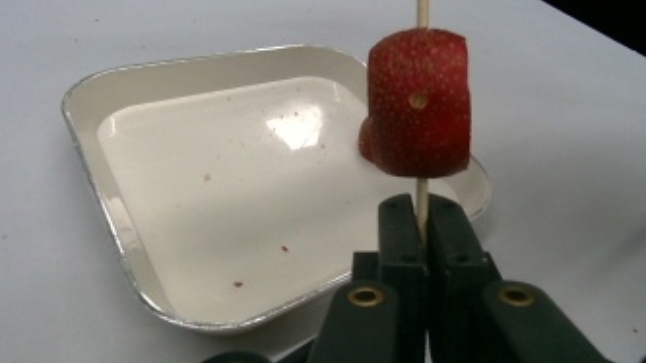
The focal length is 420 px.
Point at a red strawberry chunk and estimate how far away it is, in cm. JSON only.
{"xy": [414, 138], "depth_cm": 7.9}
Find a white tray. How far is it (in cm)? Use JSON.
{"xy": [239, 189], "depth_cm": 18.0}
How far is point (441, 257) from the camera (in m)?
0.077
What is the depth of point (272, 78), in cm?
24.2
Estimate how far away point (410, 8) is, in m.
0.379
